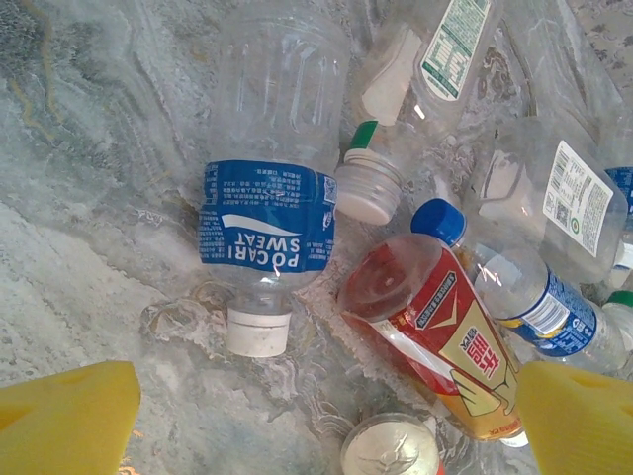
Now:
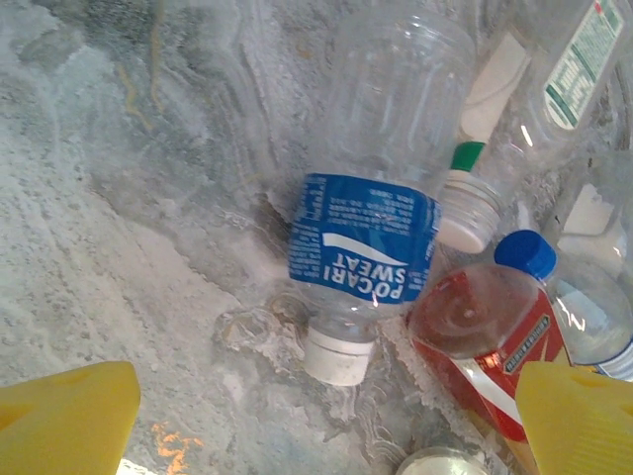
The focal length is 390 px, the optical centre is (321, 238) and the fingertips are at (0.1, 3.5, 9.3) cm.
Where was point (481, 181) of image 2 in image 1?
[378, 157]
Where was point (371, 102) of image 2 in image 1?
[253, 91]
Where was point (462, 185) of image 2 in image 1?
[362, 162]
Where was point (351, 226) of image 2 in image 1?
[244, 205]
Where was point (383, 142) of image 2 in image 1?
[267, 127]
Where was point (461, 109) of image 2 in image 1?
[342, 91]
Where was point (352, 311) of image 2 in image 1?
[259, 284]
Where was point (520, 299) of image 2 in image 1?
[426, 260]
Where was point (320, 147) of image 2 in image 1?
[213, 138]
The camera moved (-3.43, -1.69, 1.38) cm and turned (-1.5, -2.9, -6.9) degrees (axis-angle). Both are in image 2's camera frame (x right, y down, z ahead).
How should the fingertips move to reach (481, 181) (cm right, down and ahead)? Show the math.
In image 1: (378, 157)
Lens distortion: small
Corrected for the turn = (378, 157) rotated by (1.5, 2.9, 6.9) degrees = (409, 154)
Shift in x = 409 - 481 = -72 px
Pixels from centre = 409 - 321 = 88 px
Depth = (focal length * move right - pixels from centre * move ahead) / shift = (390 * (-3.43) - 88 * 1.38) / (-72) = (-1337.7 - 121.44) / (-72) = -1459.14 / (-72) = 20.3 cm
Right of the camera = (x - centre x) * depth / focal length = (481 - 321) * 20.3 / 390 = 8.3 cm
Down from the camera = (y - centre y) * depth / focal length = (181 - 238) * 20.3 / 390 = -3.0 cm
Offset = (right, down, depth) - fingertips = (8.3, -3.0, 20.3) - (0.1, 3.5, 9.3) = (8.2, -6.5, 11.0) cm
Would the fingertips close on that exact spot? no
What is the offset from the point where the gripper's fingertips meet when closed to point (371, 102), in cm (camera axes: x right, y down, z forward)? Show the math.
In image 1: (253, 91)
Lens distortion: small
Corrected for the turn = (253, 91) rotated by (1.5, 2.9, 6.9) degrees = (291, 74)
Shift in x = 291 - 371 = -80 px
Pixels from centre = 291 - 321 = -30 px
Depth = (focal length * move right - pixels from centre * move ahead) / shift = (390 * (-3.43) - (-30) * 1.38) / (-80) = (-1337.7 - (-41.4)) / (-80) = -1296.3 / (-80) = 16.2 cm
Right of the camera = (x - centre x) * depth / focal length = (371 - 321) * 16.2 / 390 = 2.1 cm
Down from the camera = (y - centre y) * depth / focal length = (102 - 238) * 16.2 / 390 = -5.6 cm
Offset = (right, down, depth) - fingertips = (2.1, -5.6, 16.2) - (0.1, 3.5, 9.3) = (2.0, -9.1, 6.9) cm
Would the fingertips close on that exact spot? no
